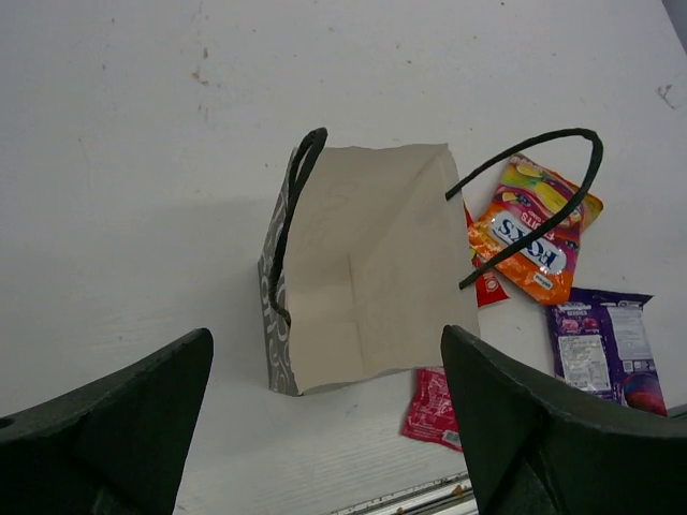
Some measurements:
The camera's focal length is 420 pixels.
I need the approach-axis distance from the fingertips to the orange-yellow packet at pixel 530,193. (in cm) 30.4 cm
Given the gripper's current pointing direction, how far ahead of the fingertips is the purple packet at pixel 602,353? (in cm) 14.9 cm
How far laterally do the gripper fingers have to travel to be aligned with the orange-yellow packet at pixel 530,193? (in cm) 22.3 cm to the right
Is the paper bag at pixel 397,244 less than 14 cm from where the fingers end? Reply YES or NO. NO
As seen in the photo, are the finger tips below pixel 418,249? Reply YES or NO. YES
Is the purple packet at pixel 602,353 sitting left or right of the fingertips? Right
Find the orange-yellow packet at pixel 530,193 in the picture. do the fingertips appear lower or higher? Lower
